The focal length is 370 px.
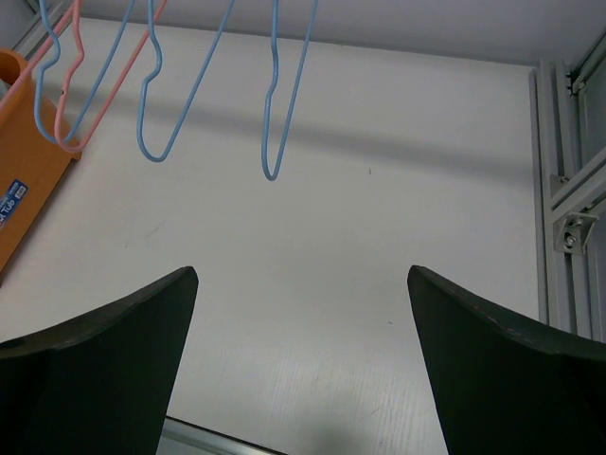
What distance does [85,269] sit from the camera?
1.842 feet

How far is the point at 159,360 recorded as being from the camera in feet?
0.373

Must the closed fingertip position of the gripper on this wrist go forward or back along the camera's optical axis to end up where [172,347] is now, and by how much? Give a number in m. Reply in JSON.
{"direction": "back", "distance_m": 0.025}

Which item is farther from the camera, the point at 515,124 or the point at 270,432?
the point at 515,124

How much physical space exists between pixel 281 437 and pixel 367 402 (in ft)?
0.371

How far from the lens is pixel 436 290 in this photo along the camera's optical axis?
121 mm

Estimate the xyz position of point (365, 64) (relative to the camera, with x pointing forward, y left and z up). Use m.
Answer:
(0.707, -0.119, 0.322)

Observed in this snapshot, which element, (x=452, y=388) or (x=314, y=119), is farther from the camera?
(x=314, y=119)

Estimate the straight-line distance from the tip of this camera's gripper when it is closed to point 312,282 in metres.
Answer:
0.380

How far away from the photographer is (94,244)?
1.903 feet

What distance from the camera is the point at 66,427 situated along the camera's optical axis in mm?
72

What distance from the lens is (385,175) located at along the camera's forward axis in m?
0.594

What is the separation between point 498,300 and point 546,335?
47.2 centimetres

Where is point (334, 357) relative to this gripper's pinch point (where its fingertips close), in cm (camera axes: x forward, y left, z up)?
(33.0, -4.1, -14.6)

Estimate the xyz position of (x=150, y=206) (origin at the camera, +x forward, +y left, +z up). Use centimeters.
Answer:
(60.2, 25.2, 4.3)

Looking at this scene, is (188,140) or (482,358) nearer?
(482,358)

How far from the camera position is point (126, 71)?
734 millimetres

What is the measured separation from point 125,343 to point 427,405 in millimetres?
446

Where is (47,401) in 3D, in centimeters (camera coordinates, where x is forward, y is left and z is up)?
(6.5, 4.6, -3.0)

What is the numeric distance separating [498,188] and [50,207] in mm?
732

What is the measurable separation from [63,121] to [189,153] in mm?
220

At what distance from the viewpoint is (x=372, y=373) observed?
0.469 meters

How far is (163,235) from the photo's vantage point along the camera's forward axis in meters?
0.577

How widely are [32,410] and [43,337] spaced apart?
0.069 ft

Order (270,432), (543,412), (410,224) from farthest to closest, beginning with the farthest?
(410,224)
(270,432)
(543,412)

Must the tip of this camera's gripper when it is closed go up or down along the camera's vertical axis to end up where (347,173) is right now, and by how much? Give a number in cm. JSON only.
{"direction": "up", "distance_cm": 11.2}

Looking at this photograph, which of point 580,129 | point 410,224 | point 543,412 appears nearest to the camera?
point 543,412
